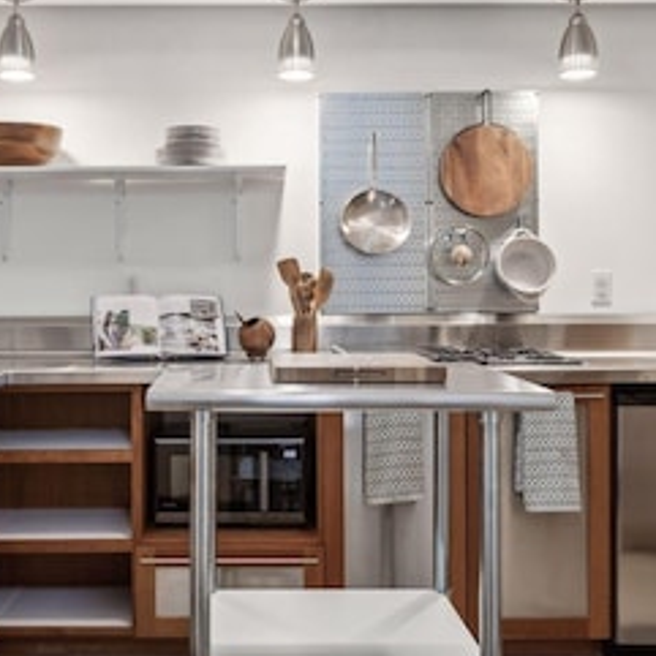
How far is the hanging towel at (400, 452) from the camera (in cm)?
288.9
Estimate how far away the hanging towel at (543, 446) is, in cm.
284.6
